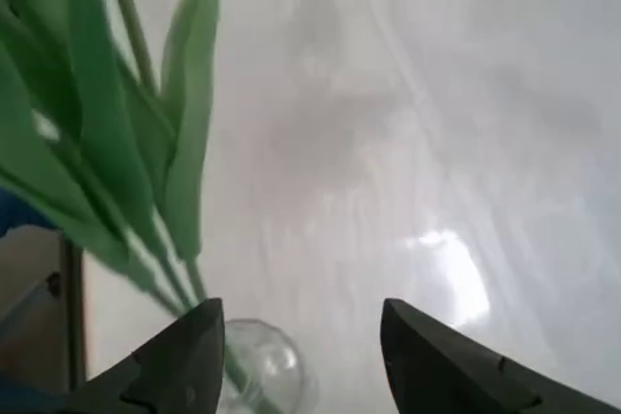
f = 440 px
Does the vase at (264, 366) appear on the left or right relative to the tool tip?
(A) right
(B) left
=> B
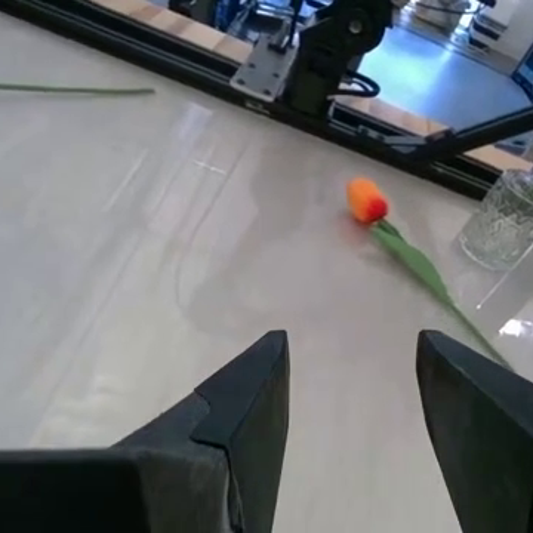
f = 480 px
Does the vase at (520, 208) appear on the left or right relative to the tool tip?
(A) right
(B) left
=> A
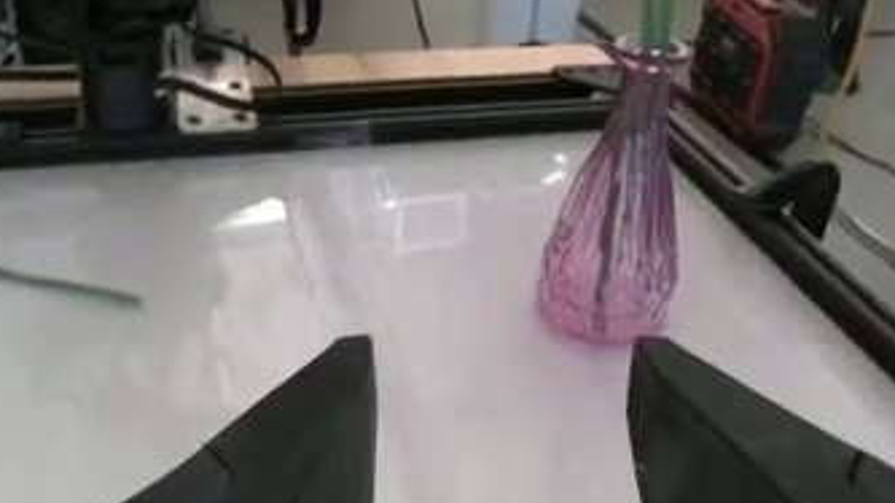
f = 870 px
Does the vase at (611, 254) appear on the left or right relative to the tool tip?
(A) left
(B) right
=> B
